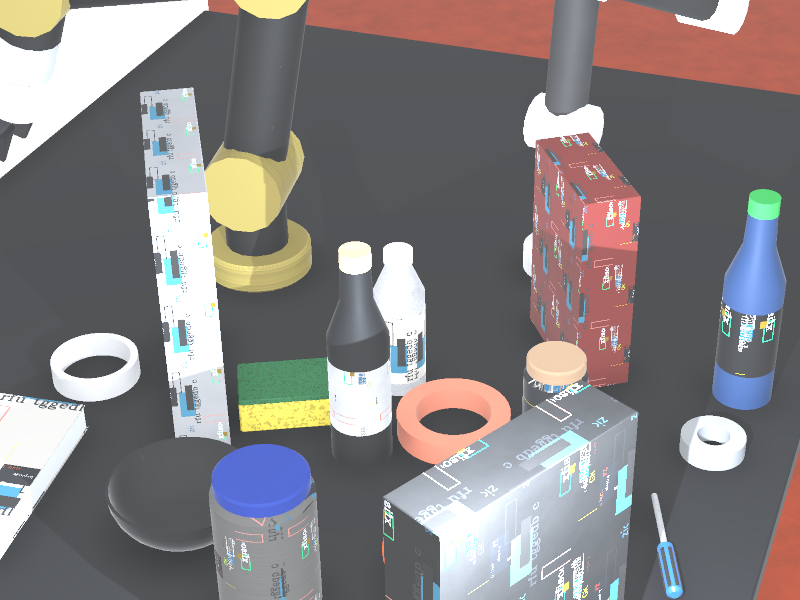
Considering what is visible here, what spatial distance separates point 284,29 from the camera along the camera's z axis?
1689mm

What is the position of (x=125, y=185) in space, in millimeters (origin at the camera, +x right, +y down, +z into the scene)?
(-350, -146, 2063)

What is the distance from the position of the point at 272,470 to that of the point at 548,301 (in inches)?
18.77

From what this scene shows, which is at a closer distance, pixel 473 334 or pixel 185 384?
pixel 185 384

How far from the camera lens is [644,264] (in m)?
1.882

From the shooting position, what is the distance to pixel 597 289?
1.612 metres

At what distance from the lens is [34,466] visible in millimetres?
1542

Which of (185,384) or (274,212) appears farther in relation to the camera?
(274,212)

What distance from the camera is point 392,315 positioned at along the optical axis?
1.621 meters

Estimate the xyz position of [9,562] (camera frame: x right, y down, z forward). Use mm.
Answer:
(-355, 239, 1471)

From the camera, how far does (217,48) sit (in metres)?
2.414

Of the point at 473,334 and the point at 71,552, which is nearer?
the point at 71,552

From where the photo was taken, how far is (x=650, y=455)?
5.200 feet

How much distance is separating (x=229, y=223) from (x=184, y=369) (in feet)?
0.996

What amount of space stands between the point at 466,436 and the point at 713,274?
441 millimetres

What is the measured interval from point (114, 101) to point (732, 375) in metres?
1.037

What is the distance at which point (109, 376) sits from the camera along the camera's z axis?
1.671 m

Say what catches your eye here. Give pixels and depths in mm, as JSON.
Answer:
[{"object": "jar", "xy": [265, 525], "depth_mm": 1314}, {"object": "box", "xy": [184, 263], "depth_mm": 1483}]
